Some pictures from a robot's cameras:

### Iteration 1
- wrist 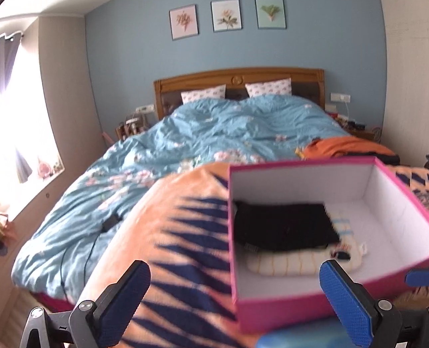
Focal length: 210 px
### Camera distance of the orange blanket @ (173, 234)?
36.9 cm.


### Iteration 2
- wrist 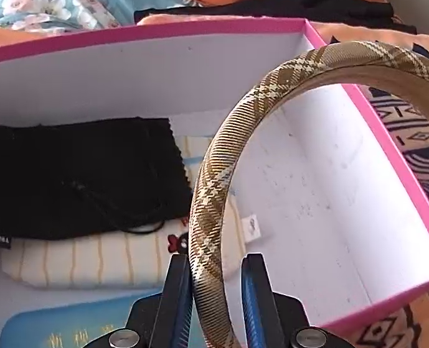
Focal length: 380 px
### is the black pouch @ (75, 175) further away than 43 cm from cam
No.

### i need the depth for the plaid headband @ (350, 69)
11.8 cm.

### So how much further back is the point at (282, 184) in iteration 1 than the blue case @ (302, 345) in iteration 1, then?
22.7 cm.

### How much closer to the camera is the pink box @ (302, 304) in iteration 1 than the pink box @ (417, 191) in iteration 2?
7.1 cm.

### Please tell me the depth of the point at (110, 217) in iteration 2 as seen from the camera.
27.2 cm.

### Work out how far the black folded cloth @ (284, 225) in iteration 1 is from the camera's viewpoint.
31.1 cm.

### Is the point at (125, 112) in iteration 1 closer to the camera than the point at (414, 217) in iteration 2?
No.

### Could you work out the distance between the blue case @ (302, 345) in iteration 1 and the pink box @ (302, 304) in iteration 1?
4.9 cm.

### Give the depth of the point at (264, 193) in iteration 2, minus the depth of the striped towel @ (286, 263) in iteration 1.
6.6 cm.

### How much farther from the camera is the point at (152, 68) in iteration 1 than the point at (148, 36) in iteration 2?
176.7 cm.

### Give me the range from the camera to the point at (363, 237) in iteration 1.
28.0 cm.

